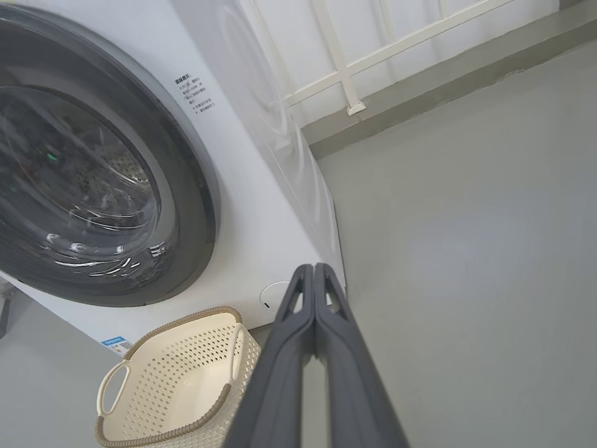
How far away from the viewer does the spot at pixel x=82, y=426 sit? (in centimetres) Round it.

I'd say 68 cm.

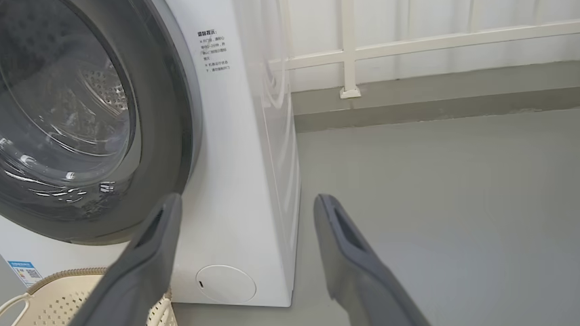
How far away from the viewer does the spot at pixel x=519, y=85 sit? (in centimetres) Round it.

I'd say 112 cm.

